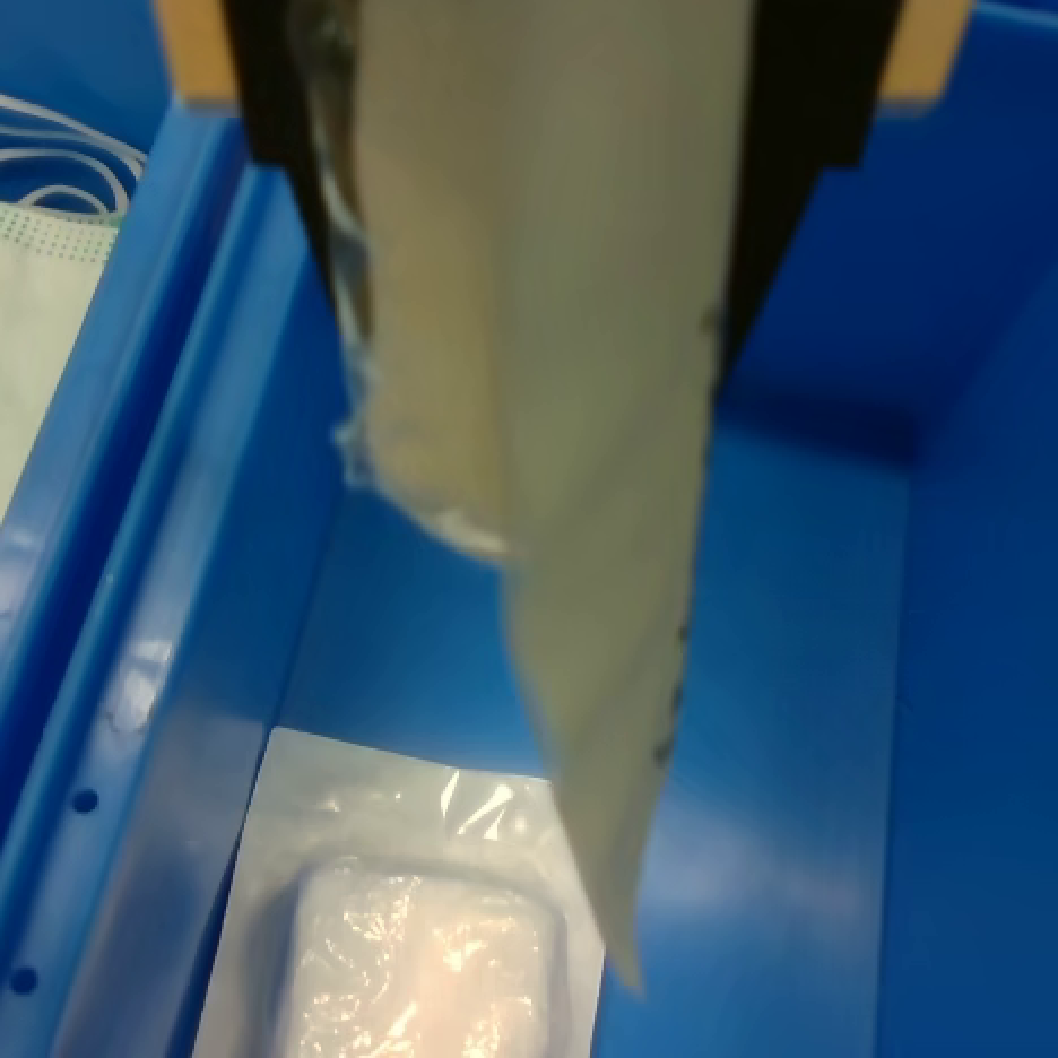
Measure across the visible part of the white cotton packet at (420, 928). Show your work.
True size ≈ 7.5 cm
Opposite edges: (231, 891), (601, 964)
Apparent size = √((601 − 231)² + (964 − 891)²) = 377 px
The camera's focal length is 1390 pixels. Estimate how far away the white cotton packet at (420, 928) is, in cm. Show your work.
Distance = focal length × true size / apparent size = 1390 × 7.5 / 377 = 27.7 cm
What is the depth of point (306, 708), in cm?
30.4
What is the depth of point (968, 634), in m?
0.290
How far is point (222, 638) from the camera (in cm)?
20.9
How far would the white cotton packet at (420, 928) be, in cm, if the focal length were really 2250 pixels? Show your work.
Distance = focal length × true size / apparent size = 2250 × 7.5 / 377 = 44.8 cm
